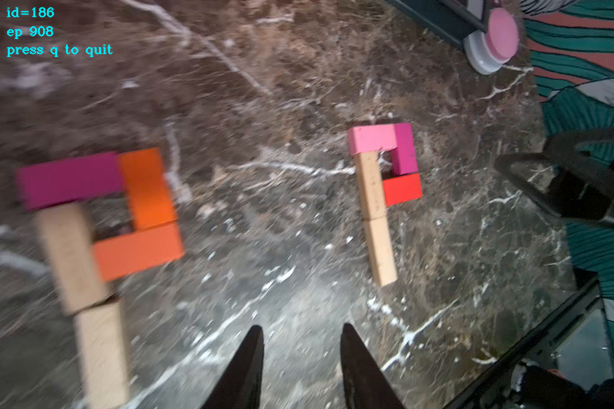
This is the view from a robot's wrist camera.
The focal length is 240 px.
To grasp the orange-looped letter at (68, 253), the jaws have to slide left.
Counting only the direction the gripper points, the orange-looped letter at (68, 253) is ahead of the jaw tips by 7.9 cm.
